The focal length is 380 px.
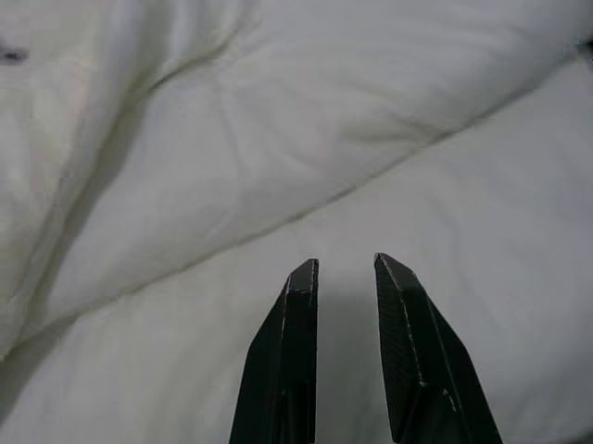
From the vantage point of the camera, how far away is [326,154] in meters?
0.26

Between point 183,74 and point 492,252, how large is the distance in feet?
0.81

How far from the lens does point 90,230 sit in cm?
21.6

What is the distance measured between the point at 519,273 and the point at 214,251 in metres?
0.19

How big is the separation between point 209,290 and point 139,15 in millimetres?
181

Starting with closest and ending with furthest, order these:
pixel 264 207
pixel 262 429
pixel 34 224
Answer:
pixel 262 429 < pixel 34 224 < pixel 264 207

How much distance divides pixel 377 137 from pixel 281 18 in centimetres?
14.4

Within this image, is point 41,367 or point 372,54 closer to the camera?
point 41,367

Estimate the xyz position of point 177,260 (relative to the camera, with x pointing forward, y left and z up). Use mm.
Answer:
(237, 76, -24)

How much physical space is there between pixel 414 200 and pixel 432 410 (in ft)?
0.67

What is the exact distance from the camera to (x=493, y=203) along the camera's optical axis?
0.26m

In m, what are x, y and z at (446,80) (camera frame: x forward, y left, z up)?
(0.262, -0.103, 0.099)

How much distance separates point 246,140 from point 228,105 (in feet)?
0.11

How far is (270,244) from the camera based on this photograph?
9.56 inches

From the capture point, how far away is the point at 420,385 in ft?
0.22

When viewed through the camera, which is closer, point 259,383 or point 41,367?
point 259,383

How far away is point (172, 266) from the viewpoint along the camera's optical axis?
0.24 meters

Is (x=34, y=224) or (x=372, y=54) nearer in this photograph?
(x=34, y=224)

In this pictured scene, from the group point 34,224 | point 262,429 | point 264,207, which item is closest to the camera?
point 262,429

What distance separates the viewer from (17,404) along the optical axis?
202 mm

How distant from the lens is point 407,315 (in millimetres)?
80

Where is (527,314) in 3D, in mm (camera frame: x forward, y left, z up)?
(230, -141, -57)

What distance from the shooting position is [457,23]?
266 millimetres
